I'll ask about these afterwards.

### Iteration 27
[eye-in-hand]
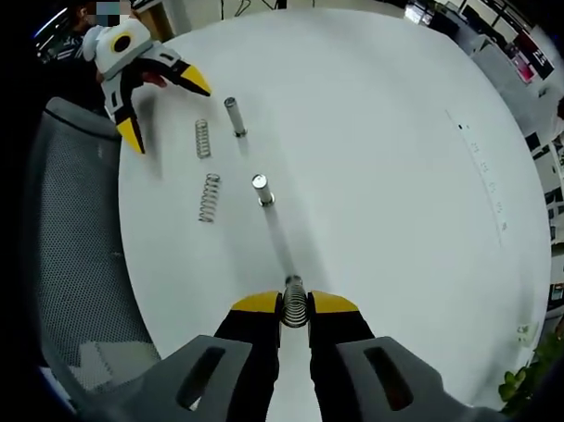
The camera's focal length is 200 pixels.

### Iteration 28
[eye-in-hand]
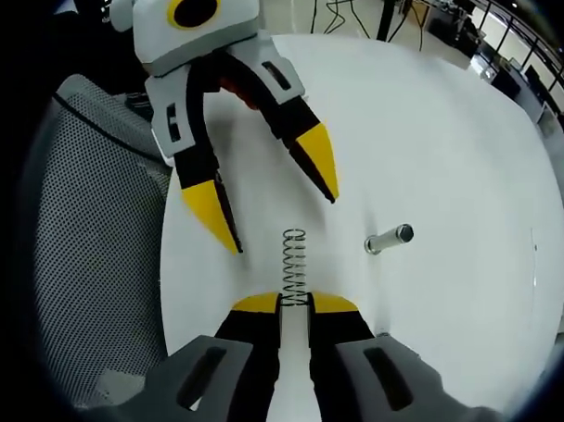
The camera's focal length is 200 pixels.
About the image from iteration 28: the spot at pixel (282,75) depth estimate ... 10.5cm
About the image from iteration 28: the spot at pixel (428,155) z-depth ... 18.0cm
